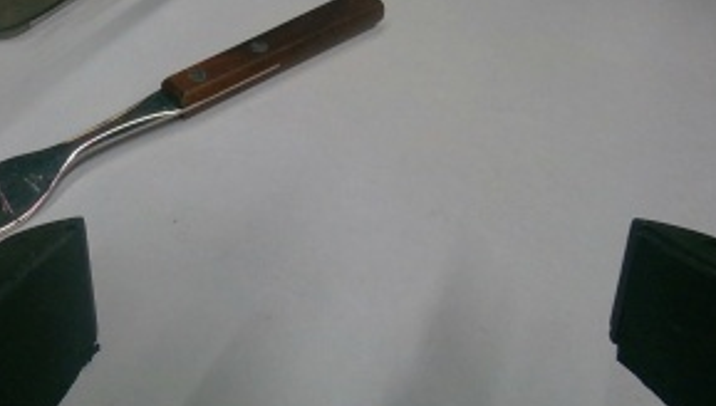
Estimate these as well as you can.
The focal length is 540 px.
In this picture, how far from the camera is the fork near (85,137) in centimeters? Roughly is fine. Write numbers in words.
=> sixteen centimetres
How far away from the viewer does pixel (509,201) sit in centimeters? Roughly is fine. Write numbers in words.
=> eighteen centimetres
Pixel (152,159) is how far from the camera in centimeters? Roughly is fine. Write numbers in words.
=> sixteen centimetres
